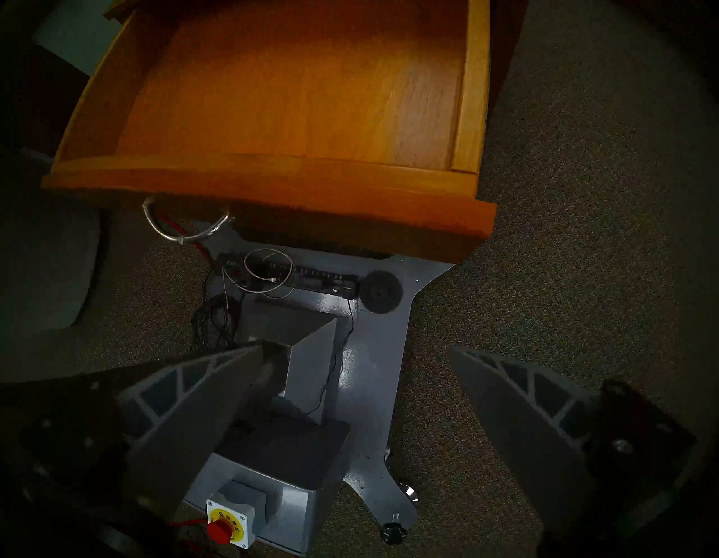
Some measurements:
**Question:** Order the silver handle near x=180, y=238 and the spot at pixel x=392, y=455 by distance to the camera: which is closest?
Options: the spot at pixel x=392, y=455 | the silver handle near x=180, y=238
**Answer:** the silver handle near x=180, y=238

**Question:** Order the spot at pixel x=362, y=290 and the spot at pixel x=226, y=526 by distance to the camera: which is closest?
Options: the spot at pixel x=226, y=526 | the spot at pixel x=362, y=290
**Answer:** the spot at pixel x=226, y=526

**Question:** Order the spot at pixel x=275, y=325 and the spot at pixel x=275, y=33 by distance to the camera: which is closest?
Options: the spot at pixel x=275, y=33 | the spot at pixel x=275, y=325
**Answer:** the spot at pixel x=275, y=33

**Question:** Order the spot at pixel x=493, y=389 and the spot at pixel x=608, y=250 by distance to the camera: which is closest?
Options: the spot at pixel x=608, y=250 | the spot at pixel x=493, y=389
**Answer:** the spot at pixel x=493, y=389

**Question:** How distant is the spot at pixel x=392, y=455 from the spot at pixel x=493, y=389?
Options: 1396 millimetres | 750 millimetres
**Answer:** 750 millimetres

